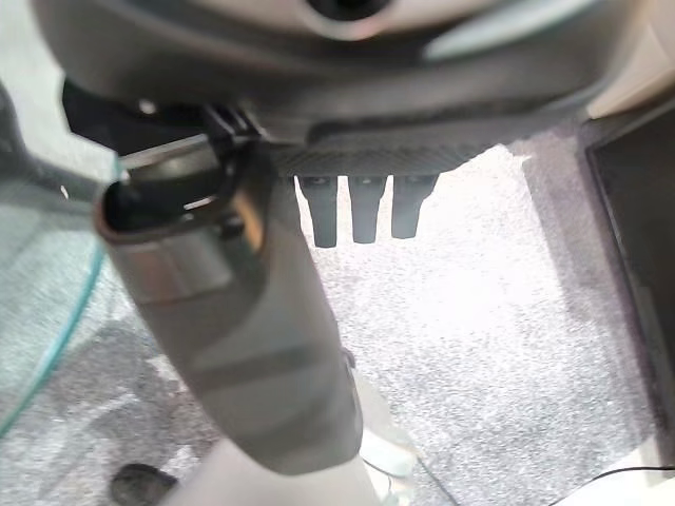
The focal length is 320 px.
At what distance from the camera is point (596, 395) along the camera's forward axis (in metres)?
0.58

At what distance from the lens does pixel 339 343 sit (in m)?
0.09

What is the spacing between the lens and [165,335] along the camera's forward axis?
0.216 feet

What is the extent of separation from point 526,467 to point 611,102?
616mm

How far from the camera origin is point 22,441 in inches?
18.38

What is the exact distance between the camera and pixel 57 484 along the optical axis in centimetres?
46.4

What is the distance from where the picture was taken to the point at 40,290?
1.662 feet

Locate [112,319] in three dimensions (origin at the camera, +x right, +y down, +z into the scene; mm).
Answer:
(-364, 95, 510)

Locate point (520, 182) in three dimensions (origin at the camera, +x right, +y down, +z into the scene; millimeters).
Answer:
(355, -152, 617)

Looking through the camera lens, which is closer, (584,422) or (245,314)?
(245,314)

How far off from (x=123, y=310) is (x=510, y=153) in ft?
2.48

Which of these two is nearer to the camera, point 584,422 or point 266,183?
point 266,183

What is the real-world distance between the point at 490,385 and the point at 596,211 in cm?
40.5

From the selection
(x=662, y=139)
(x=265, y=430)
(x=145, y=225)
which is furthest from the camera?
(x=662, y=139)

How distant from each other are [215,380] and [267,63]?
6.5cm

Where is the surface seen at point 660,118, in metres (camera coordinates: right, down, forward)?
(0.501, -0.221, 0.483)

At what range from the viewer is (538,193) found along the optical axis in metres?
0.62

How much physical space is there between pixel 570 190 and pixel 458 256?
274mm

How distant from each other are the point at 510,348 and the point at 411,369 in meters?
0.19

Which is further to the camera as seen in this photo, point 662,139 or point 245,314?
point 662,139

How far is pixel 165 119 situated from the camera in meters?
0.05

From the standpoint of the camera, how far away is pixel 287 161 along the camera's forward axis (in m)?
0.07

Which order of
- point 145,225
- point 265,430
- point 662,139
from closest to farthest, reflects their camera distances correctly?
point 145,225 → point 265,430 → point 662,139
